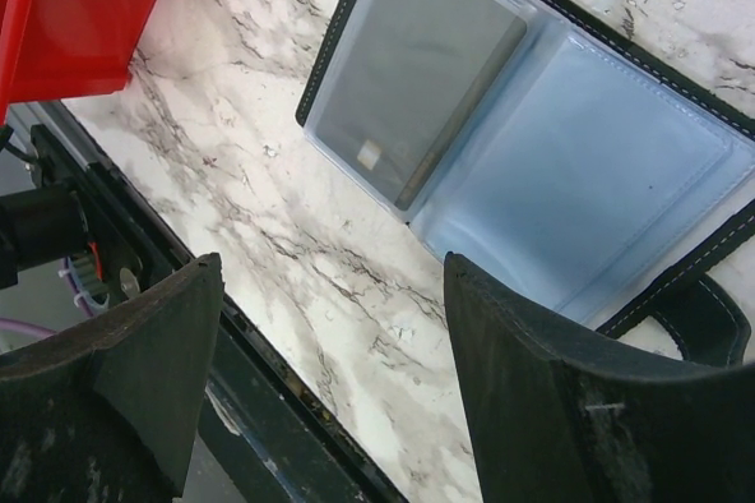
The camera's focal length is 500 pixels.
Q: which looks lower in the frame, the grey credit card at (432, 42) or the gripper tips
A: The gripper tips are lower in the frame.
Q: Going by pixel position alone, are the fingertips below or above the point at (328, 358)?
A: The fingertips appear above the point at (328, 358) in the image.
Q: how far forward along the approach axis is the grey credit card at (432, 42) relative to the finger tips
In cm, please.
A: Close to 7.2 cm.
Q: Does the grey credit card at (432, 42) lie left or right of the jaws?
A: Easy: right.
